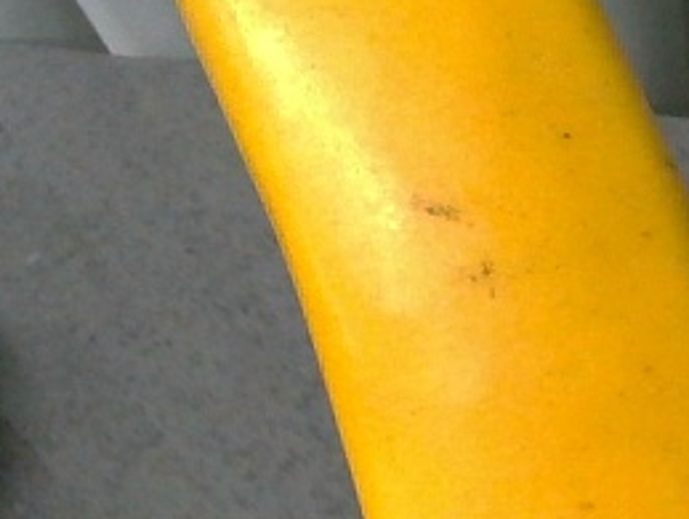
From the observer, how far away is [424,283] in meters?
0.076

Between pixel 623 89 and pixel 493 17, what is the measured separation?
1.2 centimetres

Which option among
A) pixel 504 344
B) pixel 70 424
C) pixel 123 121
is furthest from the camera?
pixel 123 121

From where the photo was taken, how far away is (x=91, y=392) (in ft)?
1.369

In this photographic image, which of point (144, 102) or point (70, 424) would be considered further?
point (144, 102)

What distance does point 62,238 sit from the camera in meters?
0.499

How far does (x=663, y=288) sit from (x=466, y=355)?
0.016 m

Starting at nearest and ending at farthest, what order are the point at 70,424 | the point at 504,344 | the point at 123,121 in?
the point at 504,344
the point at 70,424
the point at 123,121

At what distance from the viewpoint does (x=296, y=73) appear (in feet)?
0.276

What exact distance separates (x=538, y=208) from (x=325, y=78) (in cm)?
1.9

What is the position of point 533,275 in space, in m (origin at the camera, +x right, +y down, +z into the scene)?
(0.014, 0.001, 0.075)

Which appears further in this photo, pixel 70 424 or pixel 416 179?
pixel 70 424

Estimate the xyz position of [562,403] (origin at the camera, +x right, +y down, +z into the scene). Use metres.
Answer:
(0.015, 0.010, 0.072)

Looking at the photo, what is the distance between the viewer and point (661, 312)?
7.5 cm

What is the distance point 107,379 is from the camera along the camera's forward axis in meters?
0.420

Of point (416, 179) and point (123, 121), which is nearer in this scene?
point (416, 179)

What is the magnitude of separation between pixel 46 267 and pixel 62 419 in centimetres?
9.6

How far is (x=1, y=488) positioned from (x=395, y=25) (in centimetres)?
35.7

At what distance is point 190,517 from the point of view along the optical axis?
35.6 centimetres

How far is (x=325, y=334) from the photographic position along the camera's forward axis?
0.270 ft

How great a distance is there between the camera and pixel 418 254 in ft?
0.253

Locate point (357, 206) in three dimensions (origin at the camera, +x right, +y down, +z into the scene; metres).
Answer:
(0.001, -0.004, 0.080)
